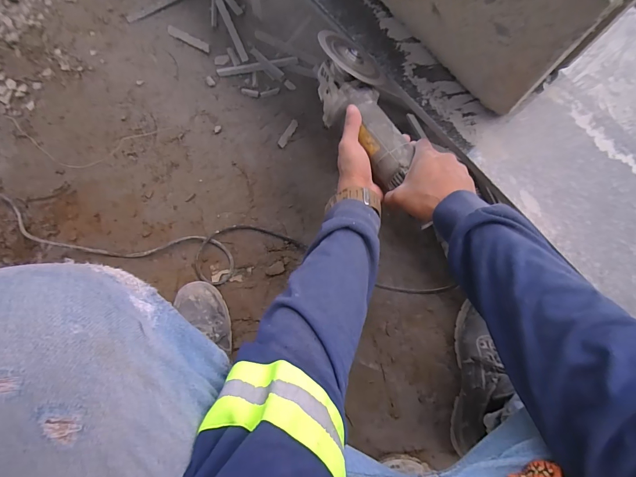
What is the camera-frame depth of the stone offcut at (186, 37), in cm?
78.5
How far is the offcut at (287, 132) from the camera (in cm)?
73.7
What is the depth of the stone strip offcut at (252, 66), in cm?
77.0
